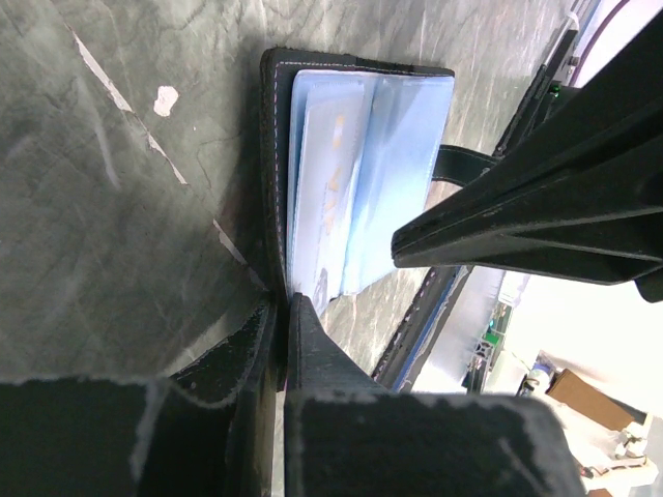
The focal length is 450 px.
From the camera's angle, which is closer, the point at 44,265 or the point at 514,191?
the point at 44,265

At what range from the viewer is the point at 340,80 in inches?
5.64

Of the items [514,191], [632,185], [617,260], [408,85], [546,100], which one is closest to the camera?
[632,185]

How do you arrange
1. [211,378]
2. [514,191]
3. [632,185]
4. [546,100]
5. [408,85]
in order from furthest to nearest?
[546,100] → [408,85] → [514,191] → [632,185] → [211,378]

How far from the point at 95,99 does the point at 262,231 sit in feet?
0.234

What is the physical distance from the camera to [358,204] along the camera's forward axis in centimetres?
18.6

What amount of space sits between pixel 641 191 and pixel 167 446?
117 millimetres

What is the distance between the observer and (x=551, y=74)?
1.513 feet

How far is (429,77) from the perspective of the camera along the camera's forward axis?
0.203 m

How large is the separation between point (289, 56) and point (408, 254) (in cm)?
7.3

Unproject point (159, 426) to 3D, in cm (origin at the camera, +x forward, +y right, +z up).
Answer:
(3.3, -1.3, -1.4)

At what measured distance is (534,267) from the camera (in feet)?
0.524

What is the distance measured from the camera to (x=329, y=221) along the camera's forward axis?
6.54 inches

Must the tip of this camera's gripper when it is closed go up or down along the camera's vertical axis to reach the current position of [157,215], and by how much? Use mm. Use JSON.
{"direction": "up", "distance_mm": 27}

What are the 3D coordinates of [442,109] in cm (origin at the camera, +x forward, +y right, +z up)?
(22.1, 5.4, 6.8)

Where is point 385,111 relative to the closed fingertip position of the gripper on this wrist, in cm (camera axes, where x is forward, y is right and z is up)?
(3.0, 3.6, 7.3)

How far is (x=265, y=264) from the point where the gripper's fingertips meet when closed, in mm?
18

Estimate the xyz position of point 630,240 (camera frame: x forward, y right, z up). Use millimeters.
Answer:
(139, 90, 2)

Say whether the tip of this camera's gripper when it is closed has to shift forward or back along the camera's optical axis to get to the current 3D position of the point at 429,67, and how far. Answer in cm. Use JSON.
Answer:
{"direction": "forward", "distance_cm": 6.0}

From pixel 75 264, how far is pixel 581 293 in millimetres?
1869

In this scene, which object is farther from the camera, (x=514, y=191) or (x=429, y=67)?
(x=429, y=67)

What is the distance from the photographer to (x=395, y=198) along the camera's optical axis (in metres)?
0.210

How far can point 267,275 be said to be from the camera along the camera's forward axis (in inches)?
6.37

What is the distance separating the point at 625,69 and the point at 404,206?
0.389 feet

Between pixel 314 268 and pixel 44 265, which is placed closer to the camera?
pixel 44 265

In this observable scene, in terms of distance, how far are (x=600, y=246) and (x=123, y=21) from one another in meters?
0.140

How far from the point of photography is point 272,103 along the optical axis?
0.118 meters
